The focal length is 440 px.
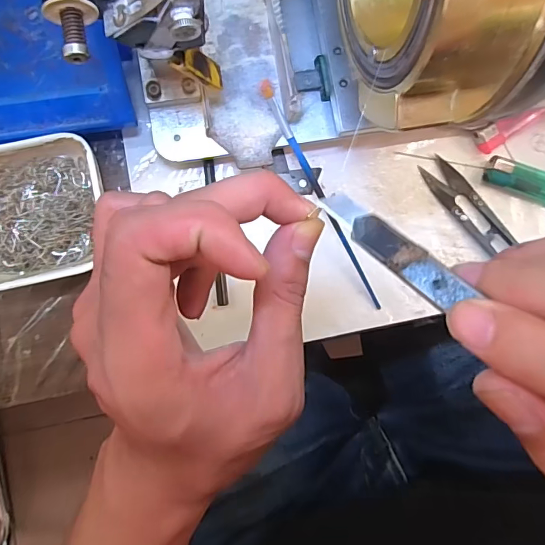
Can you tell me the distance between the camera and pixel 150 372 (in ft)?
0.411

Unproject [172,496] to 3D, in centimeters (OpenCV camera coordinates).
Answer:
(-3.7, 7.9, 17.6)

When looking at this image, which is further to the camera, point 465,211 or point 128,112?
point 465,211

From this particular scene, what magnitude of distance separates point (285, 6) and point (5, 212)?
8.52 inches

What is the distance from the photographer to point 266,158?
0.258 meters

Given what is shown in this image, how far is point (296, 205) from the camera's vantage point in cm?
14.7

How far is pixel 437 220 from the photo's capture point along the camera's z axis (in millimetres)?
305

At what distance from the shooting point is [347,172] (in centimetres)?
29.6

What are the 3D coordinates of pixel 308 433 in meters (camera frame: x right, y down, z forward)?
(0.031, 0.135, 0.422)

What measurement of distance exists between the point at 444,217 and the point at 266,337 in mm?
200

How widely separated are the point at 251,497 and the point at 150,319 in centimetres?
34.3

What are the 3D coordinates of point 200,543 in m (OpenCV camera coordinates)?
(-0.067, 0.240, 0.450)

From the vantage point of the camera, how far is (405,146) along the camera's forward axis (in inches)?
11.73

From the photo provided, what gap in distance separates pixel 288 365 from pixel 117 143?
0.198m

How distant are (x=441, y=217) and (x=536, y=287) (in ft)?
0.635

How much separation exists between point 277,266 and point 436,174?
197 millimetres

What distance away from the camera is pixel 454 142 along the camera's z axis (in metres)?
0.301

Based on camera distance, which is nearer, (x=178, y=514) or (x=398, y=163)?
(x=178, y=514)

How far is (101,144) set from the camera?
0.882 ft

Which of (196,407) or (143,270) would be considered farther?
(196,407)

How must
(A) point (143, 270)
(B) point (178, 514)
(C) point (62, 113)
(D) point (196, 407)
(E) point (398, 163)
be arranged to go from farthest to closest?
1. (E) point (398, 163)
2. (C) point (62, 113)
3. (B) point (178, 514)
4. (D) point (196, 407)
5. (A) point (143, 270)

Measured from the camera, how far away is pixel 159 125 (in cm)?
25.6

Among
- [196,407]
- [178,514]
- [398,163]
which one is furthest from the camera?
[398,163]
